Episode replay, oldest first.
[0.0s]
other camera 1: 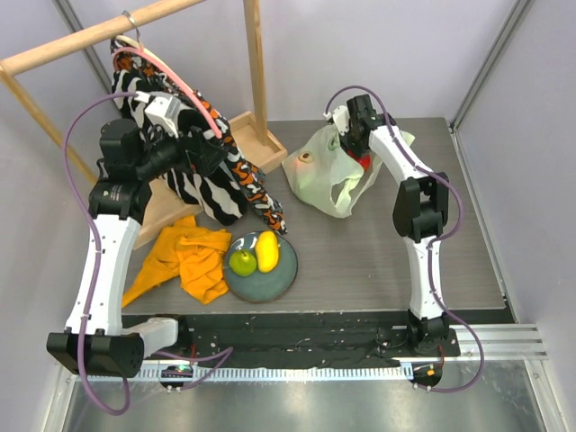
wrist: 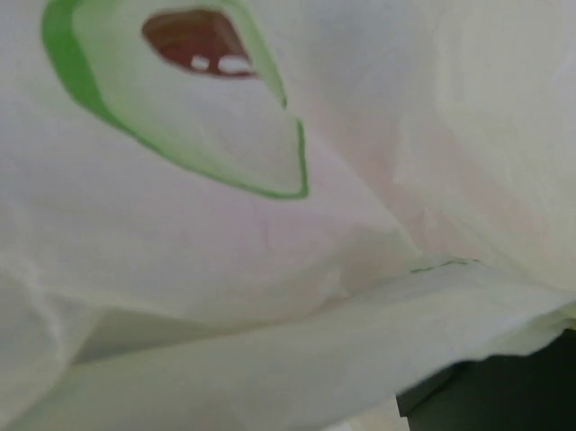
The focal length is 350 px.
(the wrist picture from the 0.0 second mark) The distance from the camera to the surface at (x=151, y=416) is 103 mm.
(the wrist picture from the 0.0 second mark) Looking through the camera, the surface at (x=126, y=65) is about 185 mm away.
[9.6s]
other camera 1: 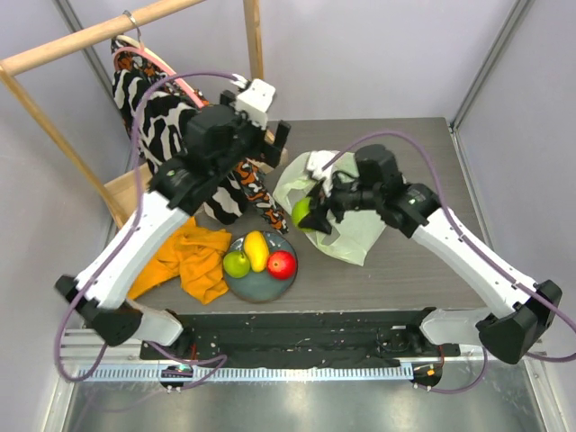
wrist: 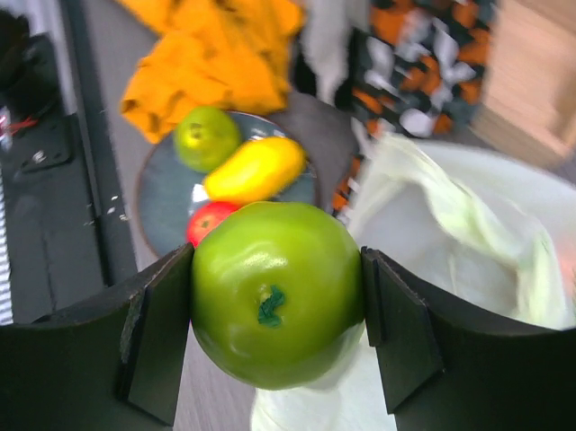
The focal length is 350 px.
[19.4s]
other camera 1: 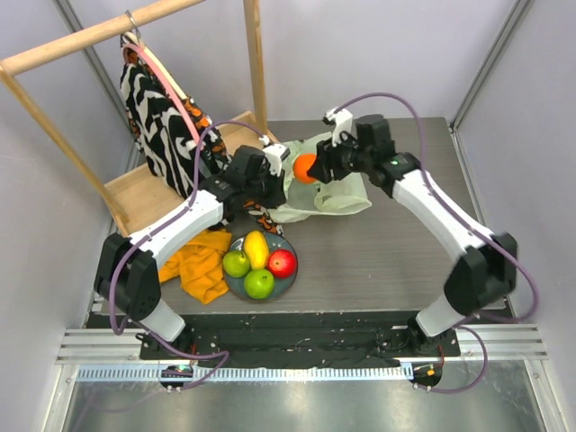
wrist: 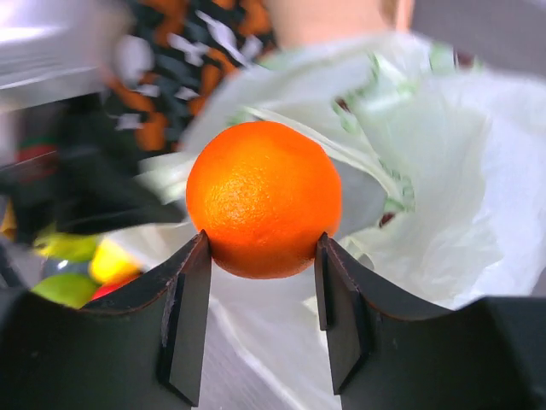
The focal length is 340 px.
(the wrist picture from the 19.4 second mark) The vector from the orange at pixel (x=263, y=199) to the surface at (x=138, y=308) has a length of 71 mm.
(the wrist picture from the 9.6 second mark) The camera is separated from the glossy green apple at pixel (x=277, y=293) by 118 mm.
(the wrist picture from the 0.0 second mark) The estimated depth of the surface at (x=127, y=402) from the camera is 88 mm.
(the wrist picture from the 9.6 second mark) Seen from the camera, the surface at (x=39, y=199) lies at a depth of 431 mm.
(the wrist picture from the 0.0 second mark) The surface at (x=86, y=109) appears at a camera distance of 183 mm.
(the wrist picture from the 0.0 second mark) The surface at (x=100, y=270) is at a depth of 188 mm.
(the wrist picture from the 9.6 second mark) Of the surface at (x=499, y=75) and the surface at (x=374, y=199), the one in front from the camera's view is the surface at (x=374, y=199).
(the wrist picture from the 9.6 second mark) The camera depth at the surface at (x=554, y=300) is 315 mm.
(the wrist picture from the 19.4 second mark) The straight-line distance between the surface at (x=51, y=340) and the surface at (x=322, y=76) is 293 mm.
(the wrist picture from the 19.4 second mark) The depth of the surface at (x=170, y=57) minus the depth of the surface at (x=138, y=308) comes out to 248 mm.
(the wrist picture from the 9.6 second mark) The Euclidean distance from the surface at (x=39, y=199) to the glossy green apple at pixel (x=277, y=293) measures 440 mm.
